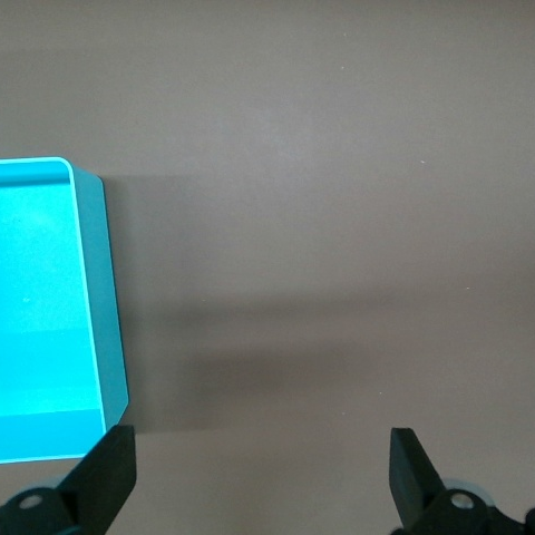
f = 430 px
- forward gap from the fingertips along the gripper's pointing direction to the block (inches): not visible
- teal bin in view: YES
